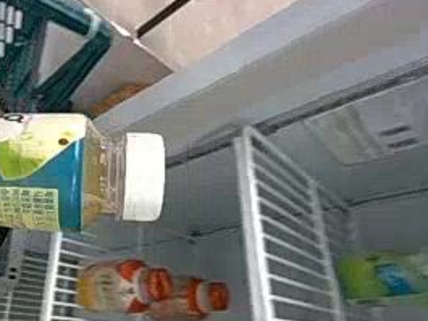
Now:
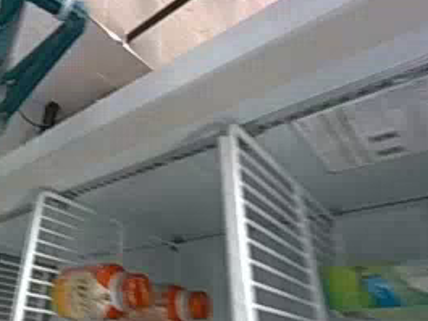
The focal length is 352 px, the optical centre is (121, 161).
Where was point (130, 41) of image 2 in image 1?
[140, 36]
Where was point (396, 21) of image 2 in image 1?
[401, 25]
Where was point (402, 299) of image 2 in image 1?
[417, 286]
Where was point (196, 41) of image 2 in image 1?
[204, 32]
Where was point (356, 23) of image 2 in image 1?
[362, 28]
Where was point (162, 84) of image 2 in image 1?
[177, 89]
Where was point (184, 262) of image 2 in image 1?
[202, 254]
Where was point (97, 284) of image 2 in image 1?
[121, 279]
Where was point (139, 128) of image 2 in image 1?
[156, 130]
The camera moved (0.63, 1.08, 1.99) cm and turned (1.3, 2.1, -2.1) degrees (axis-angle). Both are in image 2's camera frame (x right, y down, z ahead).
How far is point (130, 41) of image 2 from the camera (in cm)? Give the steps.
Match in image 1: (140, 36)
Lens distortion: small
Without the rotation = (140, 36) rotated by (-1.3, -2.1, 2.1) degrees = (131, 46)
Parallax in y = 46 − 41 = 5 px, too small to triangulate
Estimated depth ≈ 124.6 cm
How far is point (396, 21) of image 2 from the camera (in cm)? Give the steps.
Match in image 1: (401, 25)
Lens distortion: small
Without the rotation = (401, 25) rotated by (-1.3, -2.1, 2.1) degrees = (383, 47)
Parallax in y = 47 − 21 = 26 px
Pixels from centre = 47 − 161 = -114 px
Depth = (focal length × move down − pixels from centre × move ahead) ÷ parallax = (352 × 1.08 − (-114) × 1.99) ÷ 26 = (380.16 − (-226.86)) ÷ 26 = 607.02 ÷ 26 = 23.3 cm
